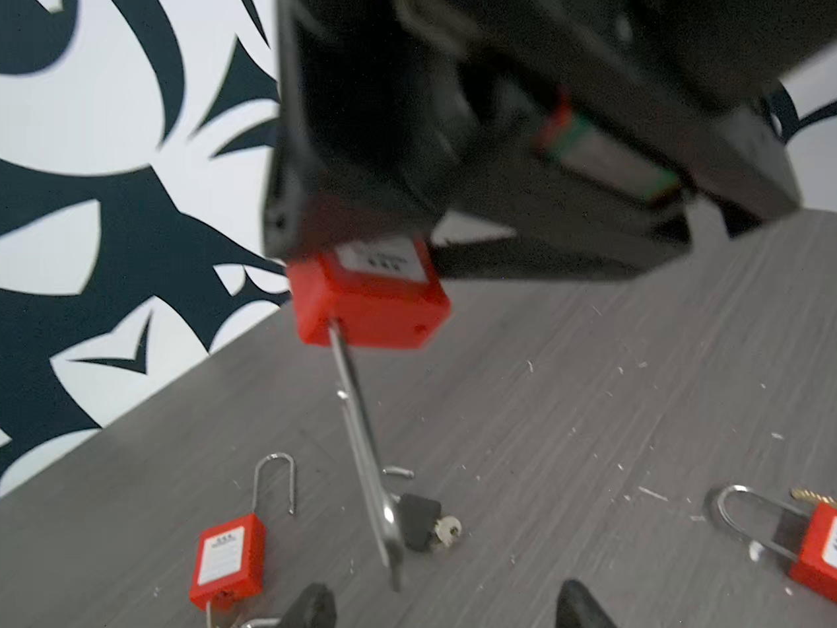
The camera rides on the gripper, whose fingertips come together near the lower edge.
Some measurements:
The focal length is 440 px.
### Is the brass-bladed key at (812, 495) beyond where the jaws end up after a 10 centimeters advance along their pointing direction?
Yes.

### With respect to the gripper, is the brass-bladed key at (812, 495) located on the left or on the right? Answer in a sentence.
With respect to the fingers, the brass-bladed key at (812, 495) is located on the right.

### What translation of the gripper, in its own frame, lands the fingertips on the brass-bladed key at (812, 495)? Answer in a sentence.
The hand-frame displacement from the fingertips to the brass-bladed key at (812, 495) is 22.2 centimeters right, 9.9 centimeters down and 13.6 centimeters forward.

